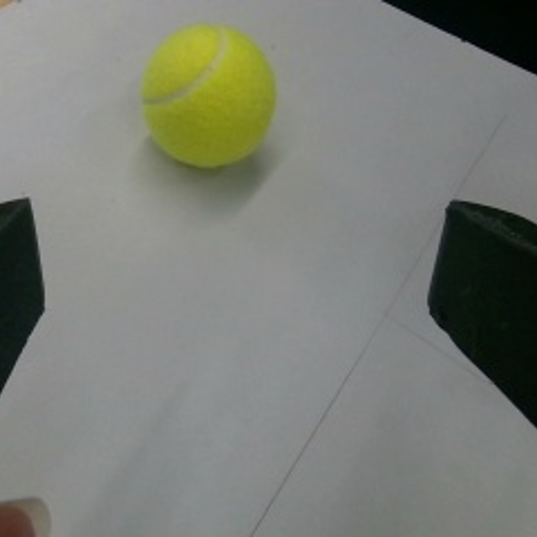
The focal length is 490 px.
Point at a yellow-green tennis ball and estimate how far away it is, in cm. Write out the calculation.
Position in the image: (206, 77)
Opposite edges: (144, 96), (274, 96)
Apparent size = 274 - 144 = 130 px
Actual size ≈ 6.0 cm
Depth = focal length * actual size / apparent size = 490 * 6.0 / 130 = 22.6 cm
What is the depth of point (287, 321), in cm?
22.1
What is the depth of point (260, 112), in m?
0.225
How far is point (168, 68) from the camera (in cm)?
21.5
